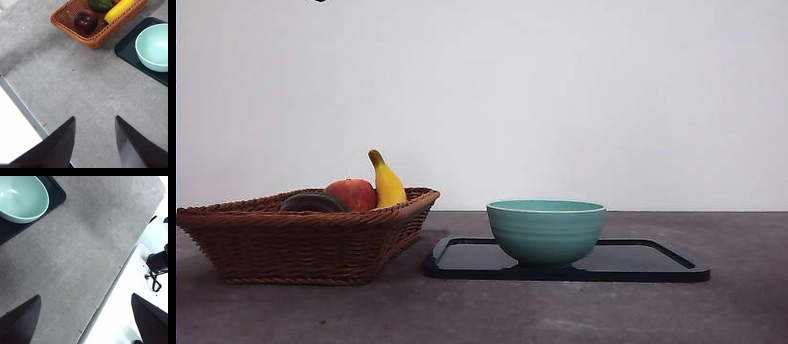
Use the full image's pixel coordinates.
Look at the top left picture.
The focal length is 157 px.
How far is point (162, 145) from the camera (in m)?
0.292
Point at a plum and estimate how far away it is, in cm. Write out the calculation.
Position in the image: (85, 21)
Edge pixels: (80, 32), (91, 11)
Apparent size = sqrt((91 - 80)**2 + (32 - 11)**2) = 24 px
Actual size ~ 6.4 cm
Distance from the camera = focal length * actual size / apparent size = 157 * 6.4 / 24 = 41.9 cm
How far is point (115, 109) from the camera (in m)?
0.343
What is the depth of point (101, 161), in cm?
29.9
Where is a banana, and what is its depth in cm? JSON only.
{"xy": [121, 8], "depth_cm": 42.9}
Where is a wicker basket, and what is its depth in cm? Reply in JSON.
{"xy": [95, 36], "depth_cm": 38.1}
